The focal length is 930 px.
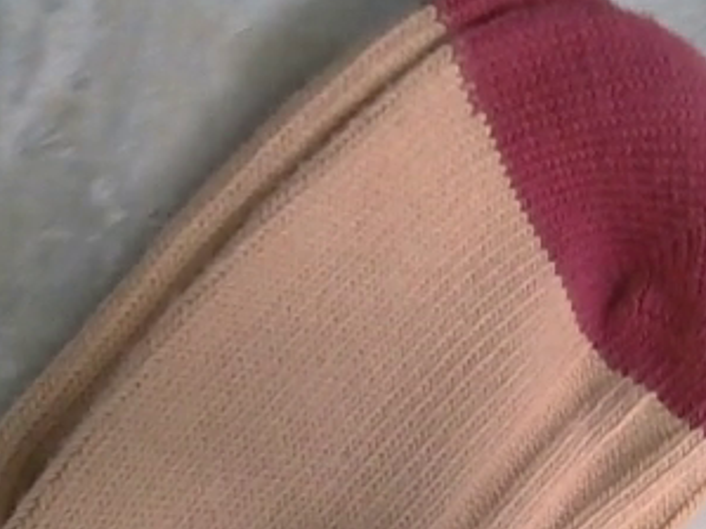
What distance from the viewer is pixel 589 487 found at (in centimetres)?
13.4

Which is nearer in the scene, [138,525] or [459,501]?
[138,525]

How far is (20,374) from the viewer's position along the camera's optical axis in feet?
0.348

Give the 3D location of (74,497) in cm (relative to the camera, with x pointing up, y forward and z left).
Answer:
(-2.6, 10.1, 3.2)

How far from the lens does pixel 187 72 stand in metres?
0.122

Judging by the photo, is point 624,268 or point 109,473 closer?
point 109,473

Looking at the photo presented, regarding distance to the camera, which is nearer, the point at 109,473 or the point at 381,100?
the point at 109,473

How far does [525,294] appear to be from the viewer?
13.4 centimetres

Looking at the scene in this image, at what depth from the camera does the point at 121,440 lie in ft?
0.346

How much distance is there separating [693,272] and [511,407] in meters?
0.032

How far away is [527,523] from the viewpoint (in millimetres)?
130

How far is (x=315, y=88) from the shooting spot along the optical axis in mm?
125

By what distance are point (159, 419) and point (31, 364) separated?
0.053 ft

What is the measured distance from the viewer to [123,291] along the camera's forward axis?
0.365ft

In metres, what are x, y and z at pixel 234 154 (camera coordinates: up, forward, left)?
(0.014, 0.123, 0.015)

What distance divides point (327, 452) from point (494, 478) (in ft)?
0.086

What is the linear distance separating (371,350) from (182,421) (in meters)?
0.027

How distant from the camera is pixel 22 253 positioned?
0.355ft

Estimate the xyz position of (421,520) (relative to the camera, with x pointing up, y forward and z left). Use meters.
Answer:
(-0.035, 0.122, -0.009)

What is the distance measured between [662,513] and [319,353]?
0.195 feet
